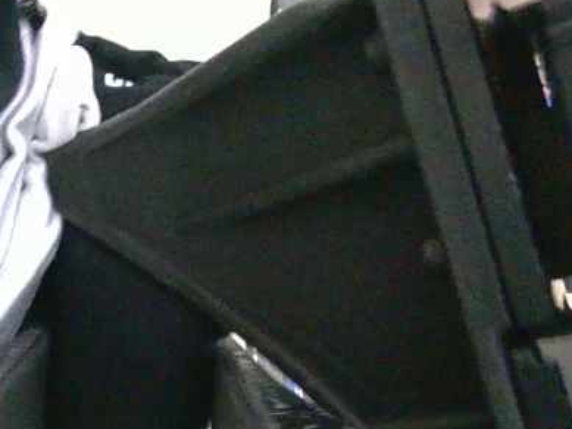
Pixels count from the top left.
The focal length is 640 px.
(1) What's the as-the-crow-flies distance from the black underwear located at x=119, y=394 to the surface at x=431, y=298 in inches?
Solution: 2.5
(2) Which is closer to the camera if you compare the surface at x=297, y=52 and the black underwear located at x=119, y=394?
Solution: surface at x=297, y=52
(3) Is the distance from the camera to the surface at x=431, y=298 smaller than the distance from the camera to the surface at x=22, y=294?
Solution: Yes
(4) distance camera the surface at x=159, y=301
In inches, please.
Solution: 4.7
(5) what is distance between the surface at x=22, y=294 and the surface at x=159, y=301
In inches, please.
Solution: 1.0
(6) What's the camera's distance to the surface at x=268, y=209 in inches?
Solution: 3.9
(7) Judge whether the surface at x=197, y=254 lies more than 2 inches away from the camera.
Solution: Yes
